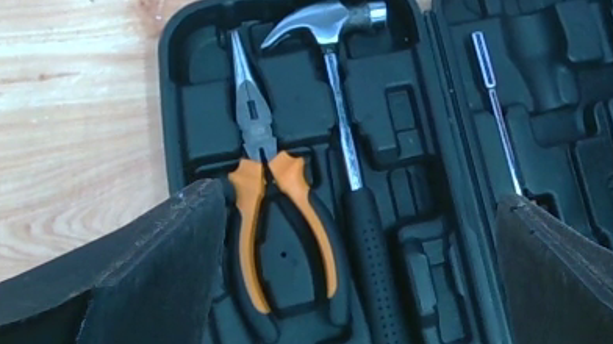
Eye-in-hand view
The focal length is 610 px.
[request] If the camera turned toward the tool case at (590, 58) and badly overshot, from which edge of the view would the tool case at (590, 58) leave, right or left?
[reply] left
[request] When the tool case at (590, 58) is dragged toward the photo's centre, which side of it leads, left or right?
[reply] left
